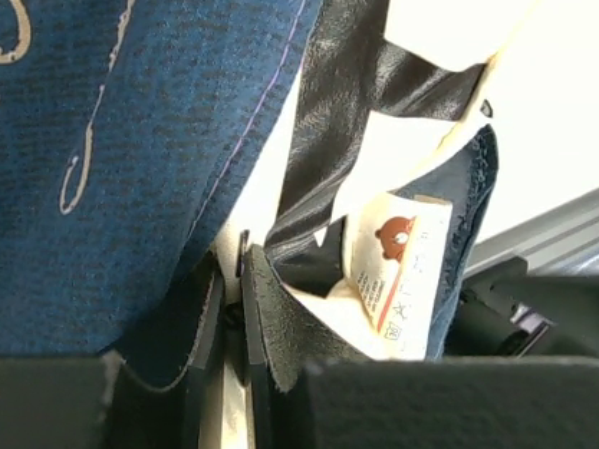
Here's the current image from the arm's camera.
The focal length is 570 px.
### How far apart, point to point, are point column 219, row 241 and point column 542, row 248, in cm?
About 52 cm.

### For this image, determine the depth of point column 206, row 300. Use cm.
It's roughly 10 cm from the lens.

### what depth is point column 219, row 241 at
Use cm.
Roughly 12 cm from the viewpoint.

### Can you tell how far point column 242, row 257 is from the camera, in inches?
5 in, roughly.

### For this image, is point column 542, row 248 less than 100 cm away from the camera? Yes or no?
Yes.

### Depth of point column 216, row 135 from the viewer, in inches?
Roughly 4 in.

